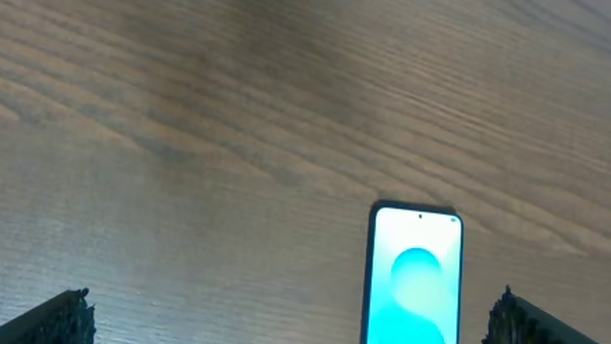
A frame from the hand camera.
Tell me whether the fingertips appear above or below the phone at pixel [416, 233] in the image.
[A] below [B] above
A
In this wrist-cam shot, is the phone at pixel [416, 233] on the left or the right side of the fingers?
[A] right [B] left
A
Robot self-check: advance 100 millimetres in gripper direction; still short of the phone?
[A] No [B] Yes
B
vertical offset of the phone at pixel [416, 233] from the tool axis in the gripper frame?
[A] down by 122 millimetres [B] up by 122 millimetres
A
